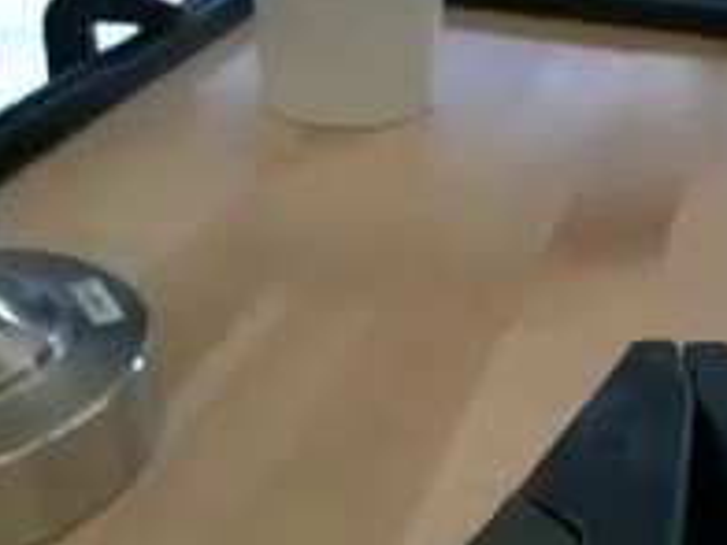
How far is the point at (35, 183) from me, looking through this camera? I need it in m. 0.546 meters.
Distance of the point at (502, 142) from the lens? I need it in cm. 58.4 centimeters.
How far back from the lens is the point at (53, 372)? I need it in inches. 14.2 inches.
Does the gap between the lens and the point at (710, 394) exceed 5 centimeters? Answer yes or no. Yes.
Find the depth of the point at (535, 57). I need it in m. 0.692 meters.
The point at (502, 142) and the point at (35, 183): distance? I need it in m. 0.214 meters.
